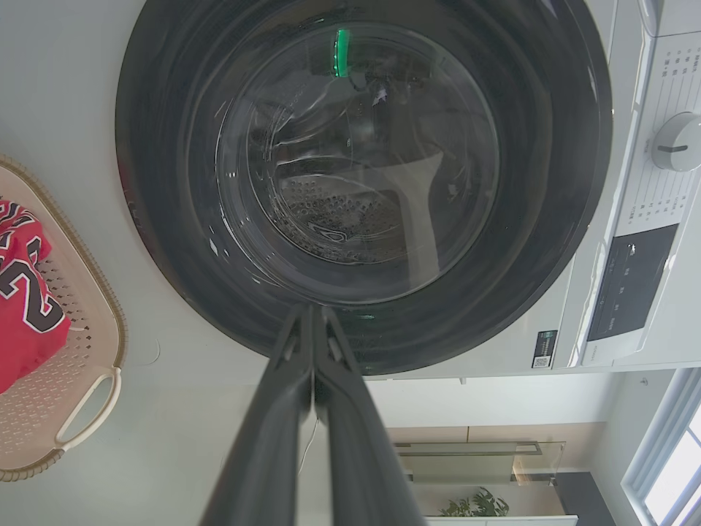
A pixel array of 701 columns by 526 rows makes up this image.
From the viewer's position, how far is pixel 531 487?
3.12m

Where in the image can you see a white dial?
[683,142]

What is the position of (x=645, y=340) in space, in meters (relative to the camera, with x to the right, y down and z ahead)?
(0.328, 0.086, 0.421)

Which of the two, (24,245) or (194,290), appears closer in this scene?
(24,245)

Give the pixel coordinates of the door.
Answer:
[552, 219]

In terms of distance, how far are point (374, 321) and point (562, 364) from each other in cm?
22.3

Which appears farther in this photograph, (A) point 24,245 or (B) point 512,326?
(B) point 512,326

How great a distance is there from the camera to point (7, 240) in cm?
25.3

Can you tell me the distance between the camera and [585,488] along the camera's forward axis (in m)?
3.07

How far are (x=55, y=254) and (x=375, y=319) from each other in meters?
0.33

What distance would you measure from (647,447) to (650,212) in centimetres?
317.1

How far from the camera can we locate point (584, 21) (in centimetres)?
24.4

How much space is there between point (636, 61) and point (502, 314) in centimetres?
23.1

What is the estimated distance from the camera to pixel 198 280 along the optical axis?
1.241 ft

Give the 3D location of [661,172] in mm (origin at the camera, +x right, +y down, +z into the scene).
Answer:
(265, -77, 318)

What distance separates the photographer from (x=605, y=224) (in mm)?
340

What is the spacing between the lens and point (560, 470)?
319.6 cm

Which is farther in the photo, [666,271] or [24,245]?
[666,271]

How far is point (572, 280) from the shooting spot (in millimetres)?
370
